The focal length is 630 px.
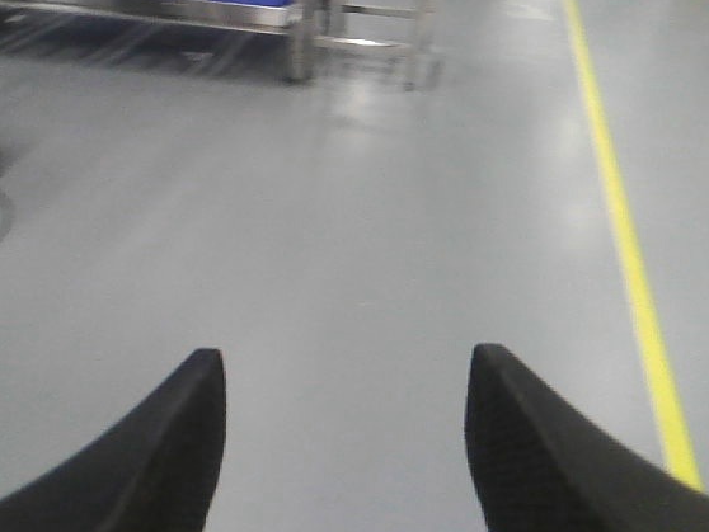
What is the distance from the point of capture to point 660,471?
0.269 feet

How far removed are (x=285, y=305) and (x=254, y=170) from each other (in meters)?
0.603

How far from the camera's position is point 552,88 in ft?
9.874

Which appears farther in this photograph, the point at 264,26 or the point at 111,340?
the point at 264,26

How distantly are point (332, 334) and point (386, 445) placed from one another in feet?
0.922

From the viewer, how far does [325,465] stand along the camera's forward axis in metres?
1.100

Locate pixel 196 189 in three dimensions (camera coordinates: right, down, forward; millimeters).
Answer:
(-442, -213, 1743)

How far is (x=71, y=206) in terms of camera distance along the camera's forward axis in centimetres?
163.6

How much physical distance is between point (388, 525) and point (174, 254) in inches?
31.69

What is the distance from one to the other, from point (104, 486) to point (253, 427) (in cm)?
111.3

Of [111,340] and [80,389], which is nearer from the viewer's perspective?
[111,340]

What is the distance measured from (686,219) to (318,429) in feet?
5.258

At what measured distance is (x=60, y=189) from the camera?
5.557 ft

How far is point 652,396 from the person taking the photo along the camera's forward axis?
1500 millimetres

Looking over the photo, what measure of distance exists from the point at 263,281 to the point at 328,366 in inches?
11.48

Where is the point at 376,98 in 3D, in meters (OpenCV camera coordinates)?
(0.102, -0.768, 2.833)

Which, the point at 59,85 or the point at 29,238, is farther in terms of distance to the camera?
the point at 59,85

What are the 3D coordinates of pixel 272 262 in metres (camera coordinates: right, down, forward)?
(-0.197, -0.009, 1.511)

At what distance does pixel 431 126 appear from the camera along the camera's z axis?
103.06 inches

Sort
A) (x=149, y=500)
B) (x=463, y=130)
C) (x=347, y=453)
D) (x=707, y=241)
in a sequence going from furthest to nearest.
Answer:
(x=463, y=130) > (x=707, y=241) > (x=347, y=453) > (x=149, y=500)

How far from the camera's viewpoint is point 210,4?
2665 millimetres

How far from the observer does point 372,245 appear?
1593 millimetres

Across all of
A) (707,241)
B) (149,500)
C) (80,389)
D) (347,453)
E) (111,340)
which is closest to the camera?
(149,500)
